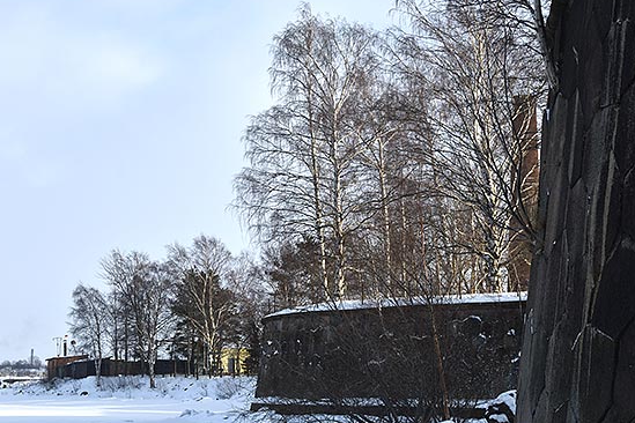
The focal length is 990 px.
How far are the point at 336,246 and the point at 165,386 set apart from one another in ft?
80.8

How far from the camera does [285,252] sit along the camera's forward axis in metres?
28.1

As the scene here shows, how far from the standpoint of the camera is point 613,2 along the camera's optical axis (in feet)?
11.7

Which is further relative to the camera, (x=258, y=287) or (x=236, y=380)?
(x=258, y=287)

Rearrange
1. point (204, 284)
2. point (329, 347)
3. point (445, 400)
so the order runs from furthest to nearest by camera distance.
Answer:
1. point (204, 284)
2. point (329, 347)
3. point (445, 400)

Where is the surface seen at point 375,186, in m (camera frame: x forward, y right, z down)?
(25.92, 1.51, -0.65)

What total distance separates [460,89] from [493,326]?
6693 millimetres

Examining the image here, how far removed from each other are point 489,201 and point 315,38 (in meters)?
10.1

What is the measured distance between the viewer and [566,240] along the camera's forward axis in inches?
153

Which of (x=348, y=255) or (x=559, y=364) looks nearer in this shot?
(x=559, y=364)

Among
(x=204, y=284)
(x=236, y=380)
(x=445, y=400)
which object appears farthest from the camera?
(x=204, y=284)

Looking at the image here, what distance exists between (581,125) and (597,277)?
2.31 feet

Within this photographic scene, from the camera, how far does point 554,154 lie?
439 cm

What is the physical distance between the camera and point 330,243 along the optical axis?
1002 inches

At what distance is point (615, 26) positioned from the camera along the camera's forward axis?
351cm

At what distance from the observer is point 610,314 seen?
328cm

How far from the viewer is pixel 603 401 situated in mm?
3271

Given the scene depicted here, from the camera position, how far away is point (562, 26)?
4.39m

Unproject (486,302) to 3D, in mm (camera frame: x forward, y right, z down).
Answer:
(15290, 2606, 1402)

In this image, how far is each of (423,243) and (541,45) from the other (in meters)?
8.49

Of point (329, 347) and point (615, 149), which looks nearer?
point (615, 149)

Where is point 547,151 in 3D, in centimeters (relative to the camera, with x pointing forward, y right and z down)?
(459, 107, -28)

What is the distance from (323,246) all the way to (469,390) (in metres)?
14.0
